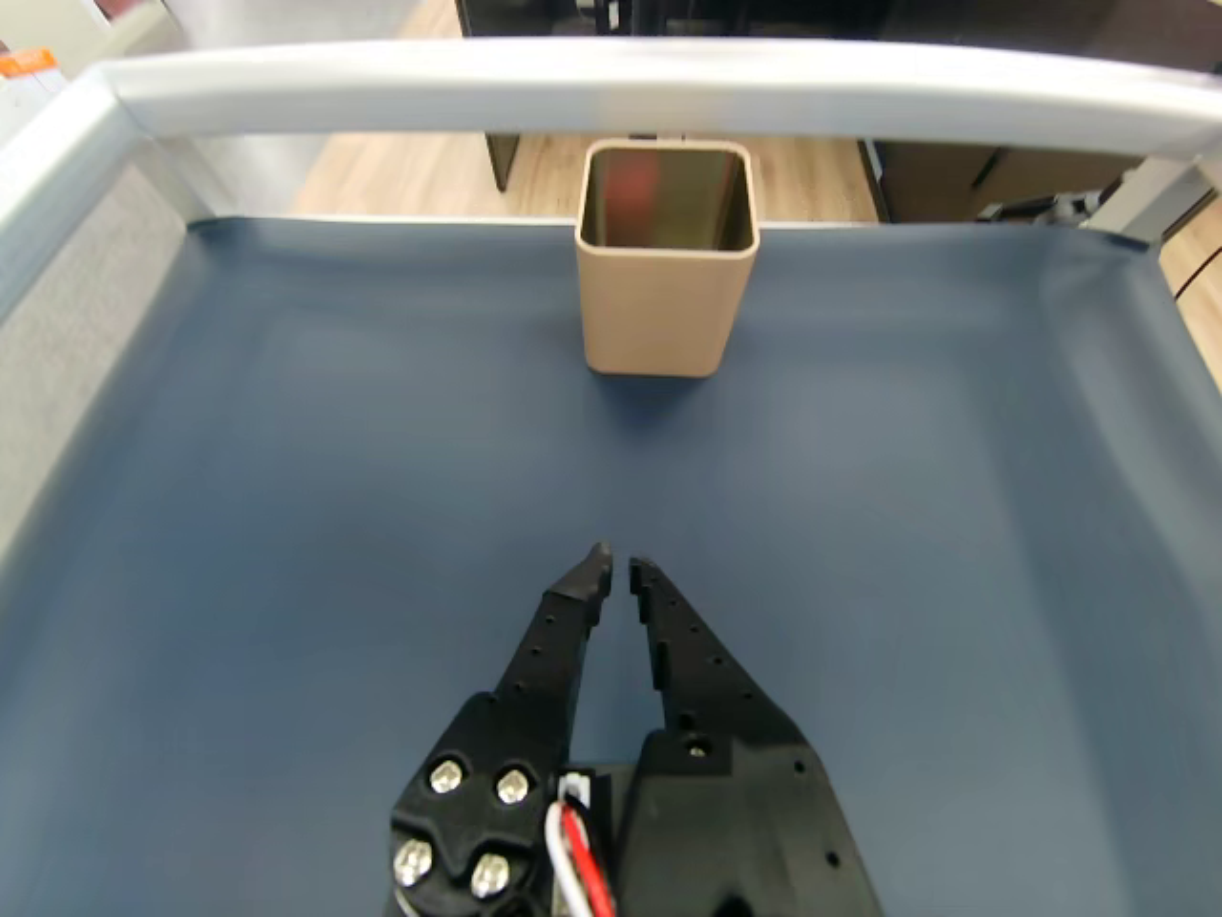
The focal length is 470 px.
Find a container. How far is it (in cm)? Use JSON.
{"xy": [669, 234], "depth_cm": 24.5}
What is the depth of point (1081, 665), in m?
0.19
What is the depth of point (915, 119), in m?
0.23
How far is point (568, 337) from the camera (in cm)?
26.3
